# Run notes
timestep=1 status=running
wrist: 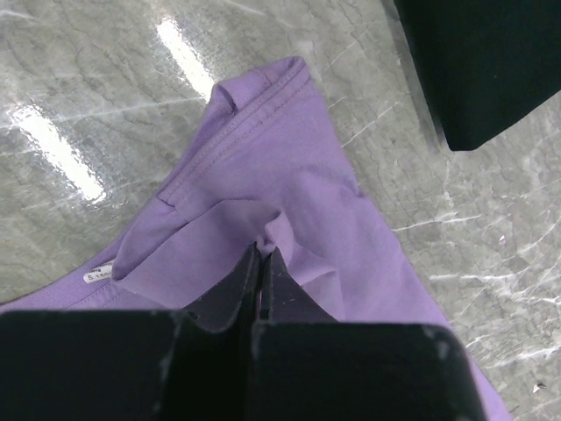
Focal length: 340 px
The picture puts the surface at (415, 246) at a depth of 24 centimeters.
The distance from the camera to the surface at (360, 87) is 19 centimeters.
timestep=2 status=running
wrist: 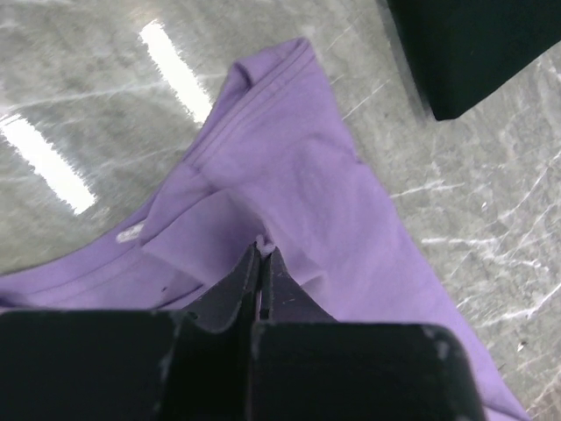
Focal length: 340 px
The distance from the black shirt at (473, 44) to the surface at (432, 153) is 8 centimeters.
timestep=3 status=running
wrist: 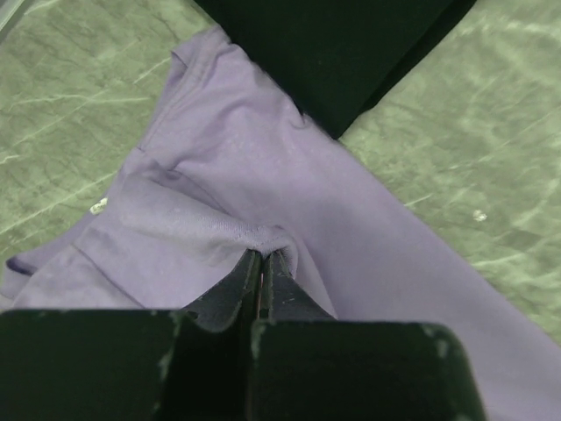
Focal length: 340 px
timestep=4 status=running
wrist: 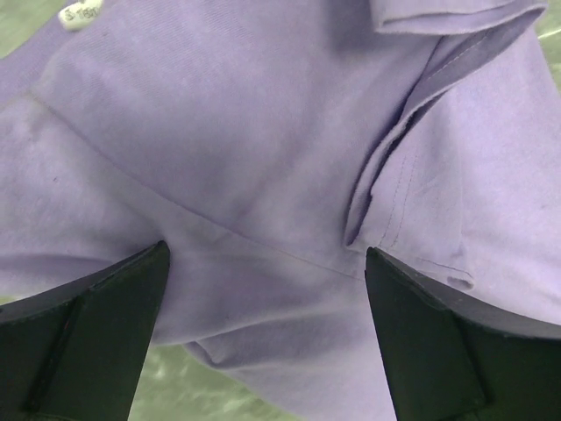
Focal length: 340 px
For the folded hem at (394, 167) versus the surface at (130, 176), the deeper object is the folded hem at (394, 167).
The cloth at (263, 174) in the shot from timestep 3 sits 22 centimeters from the camera.
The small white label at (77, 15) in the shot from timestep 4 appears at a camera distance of 12 centimeters.
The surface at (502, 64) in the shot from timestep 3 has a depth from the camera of 21 centimeters.
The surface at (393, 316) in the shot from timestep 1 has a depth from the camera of 24 centimeters.
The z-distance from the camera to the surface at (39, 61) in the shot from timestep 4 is 12 centimeters.
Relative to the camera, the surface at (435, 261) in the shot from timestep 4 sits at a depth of 17 centimeters.
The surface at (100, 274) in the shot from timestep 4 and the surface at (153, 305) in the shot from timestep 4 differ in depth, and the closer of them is the surface at (100, 274) in the shot from timestep 4.
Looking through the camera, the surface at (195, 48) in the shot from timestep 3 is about 21 centimeters away.
